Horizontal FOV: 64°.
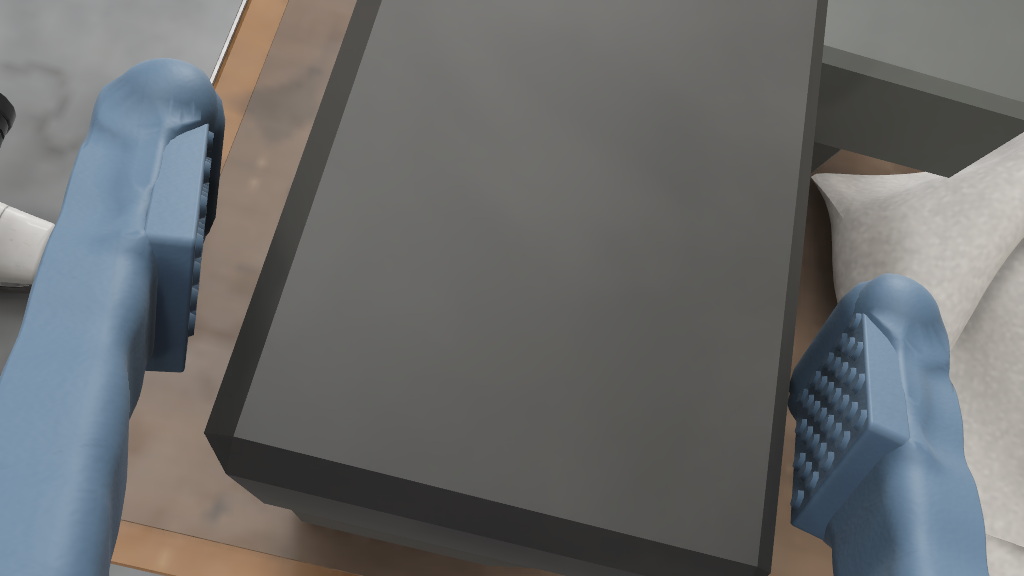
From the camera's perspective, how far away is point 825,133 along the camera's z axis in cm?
24.1

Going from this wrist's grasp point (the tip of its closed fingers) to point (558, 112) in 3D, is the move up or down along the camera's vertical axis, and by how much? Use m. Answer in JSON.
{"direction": "up", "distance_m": 0.018}

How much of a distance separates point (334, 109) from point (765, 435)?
7.3 centimetres

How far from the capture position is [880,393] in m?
0.110

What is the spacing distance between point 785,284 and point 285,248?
0.069m

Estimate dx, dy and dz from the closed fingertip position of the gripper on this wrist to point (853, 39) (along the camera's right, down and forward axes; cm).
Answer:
(8.5, -5.7, 7.7)

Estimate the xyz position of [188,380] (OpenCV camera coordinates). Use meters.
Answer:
(-0.108, 0.031, 0.272)

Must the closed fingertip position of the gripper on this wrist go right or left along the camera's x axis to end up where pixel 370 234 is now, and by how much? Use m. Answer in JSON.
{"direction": "left", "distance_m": 0.022}

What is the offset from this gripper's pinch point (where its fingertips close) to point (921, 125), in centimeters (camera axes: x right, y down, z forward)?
(11.2, -3.8, 9.4)

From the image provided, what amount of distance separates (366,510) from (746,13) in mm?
95

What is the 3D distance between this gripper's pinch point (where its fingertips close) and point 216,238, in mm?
188

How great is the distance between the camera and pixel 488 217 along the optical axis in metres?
0.110

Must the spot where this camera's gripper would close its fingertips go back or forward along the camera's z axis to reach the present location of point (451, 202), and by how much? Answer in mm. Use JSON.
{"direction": "back", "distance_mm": 26}

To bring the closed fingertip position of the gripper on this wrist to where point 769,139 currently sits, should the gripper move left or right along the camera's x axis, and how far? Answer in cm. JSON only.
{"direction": "right", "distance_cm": 3.5}

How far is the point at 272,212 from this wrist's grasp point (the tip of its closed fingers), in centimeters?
18.6

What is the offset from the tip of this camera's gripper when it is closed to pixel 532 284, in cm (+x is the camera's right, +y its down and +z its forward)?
(-0.1, 0.7, -2.8)

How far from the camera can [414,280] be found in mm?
105

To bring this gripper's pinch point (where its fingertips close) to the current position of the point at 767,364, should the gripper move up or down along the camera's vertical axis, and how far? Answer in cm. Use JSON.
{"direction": "down", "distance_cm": 1.8}

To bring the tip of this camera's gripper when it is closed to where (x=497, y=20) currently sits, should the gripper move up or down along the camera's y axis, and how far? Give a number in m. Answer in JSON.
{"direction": "up", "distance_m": 0.032}

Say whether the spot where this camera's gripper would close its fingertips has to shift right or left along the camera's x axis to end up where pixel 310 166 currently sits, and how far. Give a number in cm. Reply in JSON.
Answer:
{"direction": "left", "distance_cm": 3.1}
